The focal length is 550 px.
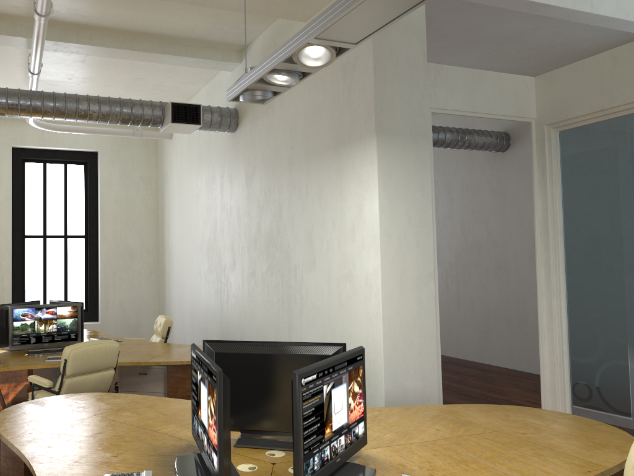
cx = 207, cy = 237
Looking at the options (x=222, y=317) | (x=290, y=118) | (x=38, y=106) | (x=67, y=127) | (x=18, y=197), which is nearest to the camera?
(x=290, y=118)

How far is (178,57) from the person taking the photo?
22.4 feet

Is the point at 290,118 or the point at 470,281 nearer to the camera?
the point at 290,118

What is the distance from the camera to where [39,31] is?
17.5 feet

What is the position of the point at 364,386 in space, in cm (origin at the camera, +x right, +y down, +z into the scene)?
(81, 76, 283)

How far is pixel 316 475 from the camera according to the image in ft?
7.58

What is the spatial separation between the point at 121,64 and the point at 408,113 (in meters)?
4.23

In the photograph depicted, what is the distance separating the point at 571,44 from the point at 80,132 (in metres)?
7.26

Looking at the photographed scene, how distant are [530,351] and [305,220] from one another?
5221 mm

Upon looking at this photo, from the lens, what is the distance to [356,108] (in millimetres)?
4709

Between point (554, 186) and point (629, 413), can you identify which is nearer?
point (629, 413)

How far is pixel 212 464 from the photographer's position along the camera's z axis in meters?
2.42

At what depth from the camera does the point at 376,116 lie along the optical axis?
176 inches

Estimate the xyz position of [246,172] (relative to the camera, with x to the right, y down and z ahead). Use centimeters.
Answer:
(49, -82, 690)

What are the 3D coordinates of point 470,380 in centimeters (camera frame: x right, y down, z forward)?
(379, 205, 793)

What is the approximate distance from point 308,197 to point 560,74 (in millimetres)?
2440

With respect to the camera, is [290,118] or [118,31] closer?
[290,118]

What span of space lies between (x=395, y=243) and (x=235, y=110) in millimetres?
3392

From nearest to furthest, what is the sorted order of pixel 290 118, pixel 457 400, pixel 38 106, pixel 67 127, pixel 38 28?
pixel 38 28
pixel 290 118
pixel 38 106
pixel 457 400
pixel 67 127

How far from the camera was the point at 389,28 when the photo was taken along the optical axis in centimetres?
455

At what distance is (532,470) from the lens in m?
2.58

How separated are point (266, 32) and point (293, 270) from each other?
279 cm

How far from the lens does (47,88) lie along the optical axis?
27.5 feet
